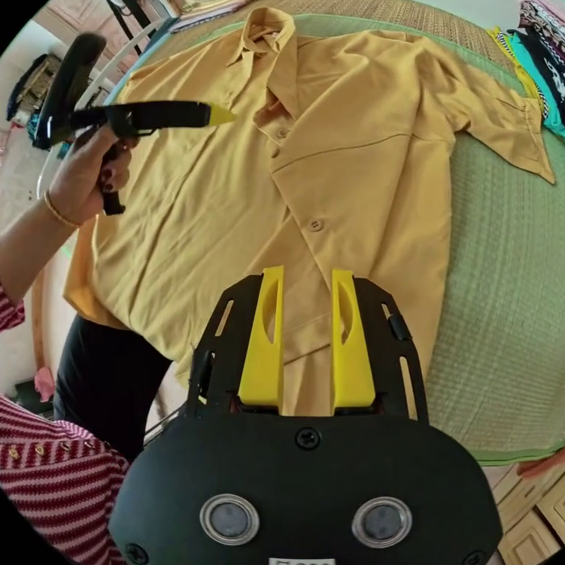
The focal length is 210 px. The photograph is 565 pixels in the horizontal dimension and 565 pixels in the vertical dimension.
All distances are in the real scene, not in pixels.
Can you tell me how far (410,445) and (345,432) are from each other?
18 millimetres

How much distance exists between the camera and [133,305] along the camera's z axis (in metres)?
0.338

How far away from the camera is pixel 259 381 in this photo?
0.067 metres

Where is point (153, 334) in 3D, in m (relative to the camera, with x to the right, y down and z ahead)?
(-0.217, 0.086, 0.316)

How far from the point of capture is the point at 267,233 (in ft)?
0.846

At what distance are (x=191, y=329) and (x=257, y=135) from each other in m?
0.303

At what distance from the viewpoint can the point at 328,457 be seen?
4.1 centimetres

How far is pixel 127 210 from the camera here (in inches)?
14.12

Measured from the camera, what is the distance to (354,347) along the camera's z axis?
0.243ft

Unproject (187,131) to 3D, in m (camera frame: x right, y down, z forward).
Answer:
(-0.194, -0.289, 0.333)

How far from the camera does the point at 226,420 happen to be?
51 mm

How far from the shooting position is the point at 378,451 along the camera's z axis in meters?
0.040

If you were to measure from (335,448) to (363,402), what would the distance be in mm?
21

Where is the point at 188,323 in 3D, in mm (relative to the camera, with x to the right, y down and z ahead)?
(-139, 60, 296)

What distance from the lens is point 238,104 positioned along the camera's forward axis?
29.7cm

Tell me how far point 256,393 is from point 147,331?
0.345 m

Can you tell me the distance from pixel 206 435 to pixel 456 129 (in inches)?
15.52

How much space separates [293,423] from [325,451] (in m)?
0.011
